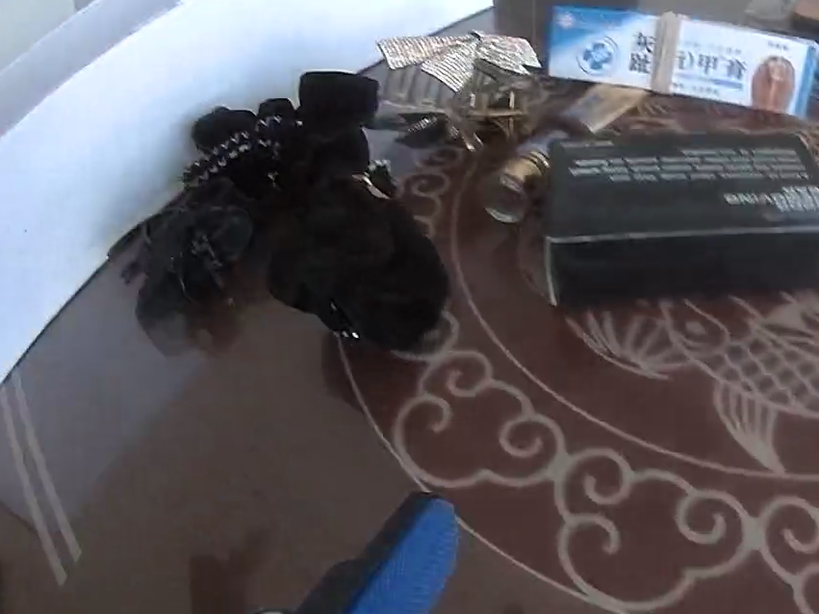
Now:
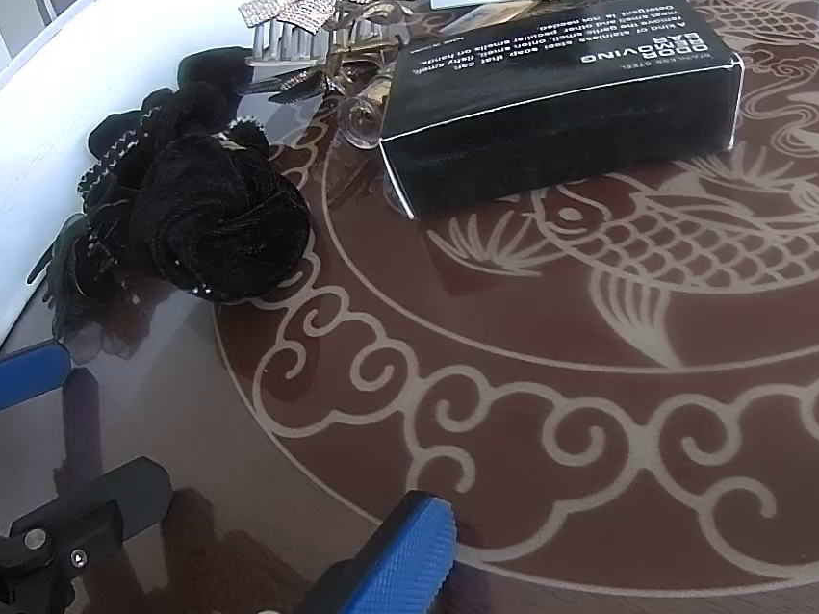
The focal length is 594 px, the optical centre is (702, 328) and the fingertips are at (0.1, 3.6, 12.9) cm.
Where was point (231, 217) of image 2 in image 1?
[387, 273]
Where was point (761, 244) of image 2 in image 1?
out of view
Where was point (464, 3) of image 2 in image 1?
[580, 78]
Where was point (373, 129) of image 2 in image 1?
[516, 206]
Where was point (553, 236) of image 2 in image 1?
[682, 345]
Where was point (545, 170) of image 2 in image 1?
[674, 284]
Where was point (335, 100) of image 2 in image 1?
[454, 153]
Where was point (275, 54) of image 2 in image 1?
[403, 95]
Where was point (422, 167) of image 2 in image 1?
[577, 267]
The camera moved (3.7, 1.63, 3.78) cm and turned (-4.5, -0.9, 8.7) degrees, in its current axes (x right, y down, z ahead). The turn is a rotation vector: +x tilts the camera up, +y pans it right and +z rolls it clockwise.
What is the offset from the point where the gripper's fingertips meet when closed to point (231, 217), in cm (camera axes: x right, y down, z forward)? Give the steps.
Match in image 1: (387, 273)
Lens distortion: too large to triangulate
Depth by eye ≈ 12.6 cm
Right of the camera ≈ -13.3 cm
Down from the camera ≈ -3.1 cm
Offset = (right, down, depth) - fingertips = (-13.3, -3.1, 12.6) - (0.1, 3.6, 12.9) = (-13.4, -6.7, -0.3) cm
Between the fingers? no
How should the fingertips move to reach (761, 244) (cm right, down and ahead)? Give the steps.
Match in image 1: out of view, so can't triangulate
Depth by eye ≈ 15.7 cm
Right of the camera = (x - centre x) · depth / focal length = (761 - 702) · 15.7 / 594 = 1.6 cm
Down from the camera = (y - centre y) · depth / focal length = (244 - 328) · 15.7 / 594 = -2.2 cm
Offset = (right, down, depth) - fingertips = (1.6, -2.2, 15.7) - (0.1, 3.6, 12.9) = (1.5, -5.8, 2.8) cm
Between the fingers? no
